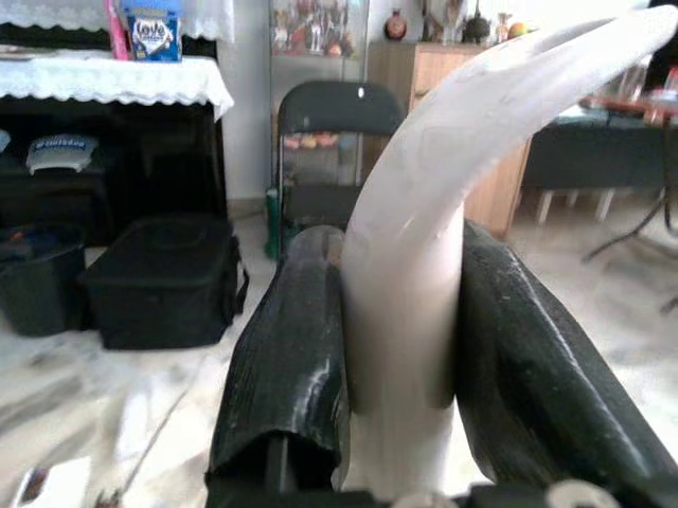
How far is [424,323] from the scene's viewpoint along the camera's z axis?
2.59 inches

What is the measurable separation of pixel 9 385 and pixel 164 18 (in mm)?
1058

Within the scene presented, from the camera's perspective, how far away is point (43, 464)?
34.61 inches

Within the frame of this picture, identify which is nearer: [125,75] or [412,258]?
[412,258]

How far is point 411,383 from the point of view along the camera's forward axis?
0.233 feet

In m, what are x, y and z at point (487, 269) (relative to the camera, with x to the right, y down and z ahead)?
(0.024, 0.003, 0.068)

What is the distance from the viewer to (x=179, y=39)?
128.9cm

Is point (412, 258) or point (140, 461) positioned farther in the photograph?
point (140, 461)

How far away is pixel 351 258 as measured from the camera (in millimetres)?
71

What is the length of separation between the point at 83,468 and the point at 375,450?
3.352 feet

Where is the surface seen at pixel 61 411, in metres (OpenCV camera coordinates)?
(-0.643, 0.380, 0.988)

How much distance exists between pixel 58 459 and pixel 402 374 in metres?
1.09

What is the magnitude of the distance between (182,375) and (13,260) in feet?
1.72

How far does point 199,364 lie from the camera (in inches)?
44.88

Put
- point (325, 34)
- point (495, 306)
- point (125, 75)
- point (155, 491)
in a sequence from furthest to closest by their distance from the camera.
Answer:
point (325, 34) → point (125, 75) → point (155, 491) → point (495, 306)

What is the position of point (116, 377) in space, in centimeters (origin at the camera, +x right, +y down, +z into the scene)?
(-56.8, 33.0, 108.3)

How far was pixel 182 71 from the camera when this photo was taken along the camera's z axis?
124.3 centimetres

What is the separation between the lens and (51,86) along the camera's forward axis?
1.18 meters

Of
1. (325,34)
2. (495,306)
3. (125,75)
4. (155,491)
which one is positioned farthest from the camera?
(325,34)

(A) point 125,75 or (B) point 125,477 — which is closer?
(B) point 125,477

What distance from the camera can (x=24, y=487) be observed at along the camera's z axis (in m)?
0.82

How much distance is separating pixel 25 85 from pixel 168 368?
2.828 feet

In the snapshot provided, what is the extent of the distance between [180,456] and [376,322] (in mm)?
1009
